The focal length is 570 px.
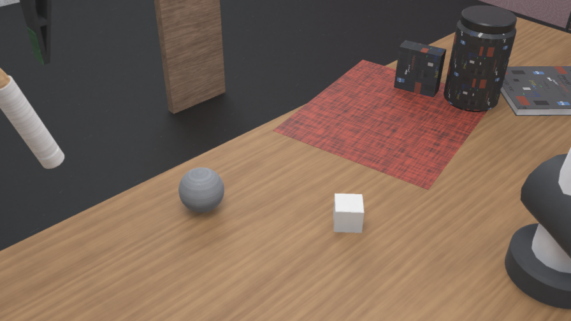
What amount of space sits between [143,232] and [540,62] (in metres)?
0.800

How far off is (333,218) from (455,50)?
368 millimetres

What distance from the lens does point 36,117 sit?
0.380 metres

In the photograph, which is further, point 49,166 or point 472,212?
point 472,212

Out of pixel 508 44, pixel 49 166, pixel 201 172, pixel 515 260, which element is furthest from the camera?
pixel 508 44

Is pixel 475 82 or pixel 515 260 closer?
pixel 515 260

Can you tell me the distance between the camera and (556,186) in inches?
22.42

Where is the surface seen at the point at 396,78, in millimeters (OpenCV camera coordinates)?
(189, -141, 974)

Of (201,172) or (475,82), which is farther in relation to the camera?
(475,82)

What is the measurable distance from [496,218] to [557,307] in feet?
0.474

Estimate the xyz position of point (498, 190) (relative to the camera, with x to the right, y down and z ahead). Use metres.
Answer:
(0.284, 0.040, 0.761)

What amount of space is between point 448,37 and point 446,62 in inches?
4.68

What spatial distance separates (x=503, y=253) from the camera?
2.191 ft

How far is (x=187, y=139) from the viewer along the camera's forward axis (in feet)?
7.275

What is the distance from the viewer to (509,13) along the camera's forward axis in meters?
0.869

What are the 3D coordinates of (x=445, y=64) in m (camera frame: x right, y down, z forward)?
(0.297, -0.178, 1.060)

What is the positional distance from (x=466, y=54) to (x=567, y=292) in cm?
41.4

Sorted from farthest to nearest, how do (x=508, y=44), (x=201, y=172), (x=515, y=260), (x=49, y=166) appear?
1. (x=508, y=44)
2. (x=201, y=172)
3. (x=515, y=260)
4. (x=49, y=166)

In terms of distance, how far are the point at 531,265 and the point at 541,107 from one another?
0.390 metres

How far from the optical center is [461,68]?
88.8cm

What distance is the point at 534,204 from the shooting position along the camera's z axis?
0.591 meters

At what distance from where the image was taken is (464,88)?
0.900 meters

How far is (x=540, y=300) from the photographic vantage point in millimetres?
604
